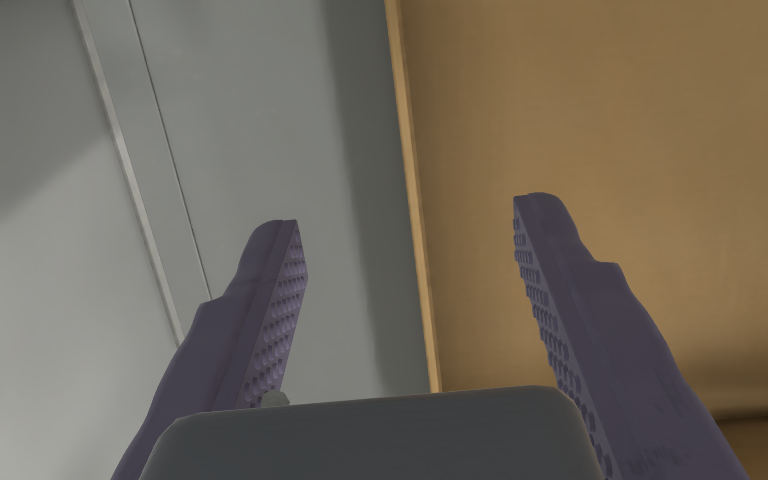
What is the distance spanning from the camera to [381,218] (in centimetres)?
28.9

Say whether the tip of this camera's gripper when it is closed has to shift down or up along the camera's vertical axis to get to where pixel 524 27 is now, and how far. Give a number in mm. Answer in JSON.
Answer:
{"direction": "up", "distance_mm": 78}

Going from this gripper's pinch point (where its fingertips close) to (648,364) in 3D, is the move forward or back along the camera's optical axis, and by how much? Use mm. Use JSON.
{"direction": "back", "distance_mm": 69}

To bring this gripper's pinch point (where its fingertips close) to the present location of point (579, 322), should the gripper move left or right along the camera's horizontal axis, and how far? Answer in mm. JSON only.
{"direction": "right", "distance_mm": 26}

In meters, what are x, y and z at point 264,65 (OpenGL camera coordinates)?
(-0.046, 0.067, -0.262)

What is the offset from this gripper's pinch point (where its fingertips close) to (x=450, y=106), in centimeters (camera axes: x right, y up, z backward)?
(2.0, 5.1, -9.6)

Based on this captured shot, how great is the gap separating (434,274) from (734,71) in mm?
141

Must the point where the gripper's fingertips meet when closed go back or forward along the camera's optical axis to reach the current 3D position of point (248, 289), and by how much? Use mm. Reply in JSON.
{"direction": "back", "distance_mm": 34}

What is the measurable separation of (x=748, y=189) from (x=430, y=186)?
12.9 cm

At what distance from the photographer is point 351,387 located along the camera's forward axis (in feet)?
1.082

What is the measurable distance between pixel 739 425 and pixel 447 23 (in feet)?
0.770

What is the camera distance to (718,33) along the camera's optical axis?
250mm

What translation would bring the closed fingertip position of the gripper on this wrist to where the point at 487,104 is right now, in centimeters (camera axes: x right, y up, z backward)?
(3.4, 5.2, -9.5)

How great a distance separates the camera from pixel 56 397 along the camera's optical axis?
80.3 cm

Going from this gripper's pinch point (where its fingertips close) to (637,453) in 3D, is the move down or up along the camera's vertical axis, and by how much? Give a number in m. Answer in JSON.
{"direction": "down", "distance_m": 0.027}

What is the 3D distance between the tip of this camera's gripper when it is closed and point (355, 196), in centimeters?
11.9

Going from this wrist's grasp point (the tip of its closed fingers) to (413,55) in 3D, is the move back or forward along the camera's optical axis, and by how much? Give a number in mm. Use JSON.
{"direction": "forward", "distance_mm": 87}

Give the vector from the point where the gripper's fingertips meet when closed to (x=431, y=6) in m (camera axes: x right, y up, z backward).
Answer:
(0.012, 0.084, -0.079)

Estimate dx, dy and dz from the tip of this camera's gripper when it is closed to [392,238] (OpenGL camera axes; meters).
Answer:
(-0.002, 0.000, -0.125)

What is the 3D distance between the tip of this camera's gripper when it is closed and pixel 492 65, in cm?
11.5
